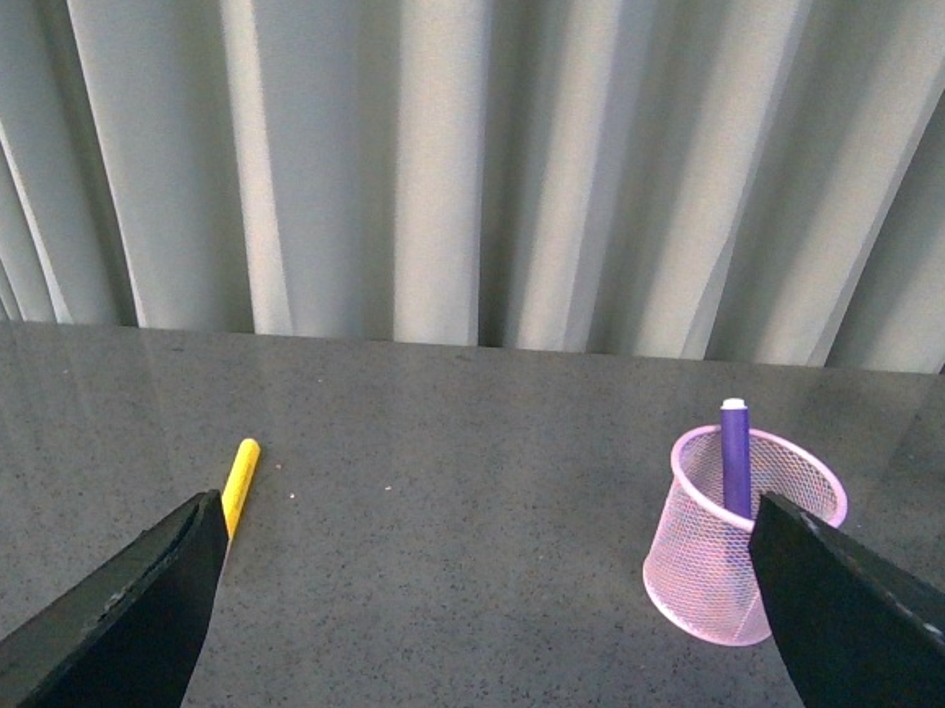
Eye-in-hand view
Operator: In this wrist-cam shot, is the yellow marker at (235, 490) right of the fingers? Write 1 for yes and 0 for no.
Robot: 0
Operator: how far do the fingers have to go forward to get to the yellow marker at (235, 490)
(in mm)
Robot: Roughly 275 millimeters
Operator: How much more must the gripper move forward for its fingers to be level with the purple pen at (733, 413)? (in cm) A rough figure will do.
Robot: Roughly 23 centimeters
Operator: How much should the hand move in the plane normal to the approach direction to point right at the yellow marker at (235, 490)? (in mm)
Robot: 137 millimeters to the left and 220 millimeters down
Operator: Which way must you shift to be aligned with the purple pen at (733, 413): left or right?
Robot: Right
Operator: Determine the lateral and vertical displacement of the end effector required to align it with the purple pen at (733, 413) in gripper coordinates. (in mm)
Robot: 169 millimeters to the right and 131 millimeters down
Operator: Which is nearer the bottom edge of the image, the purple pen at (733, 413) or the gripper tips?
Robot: The gripper tips
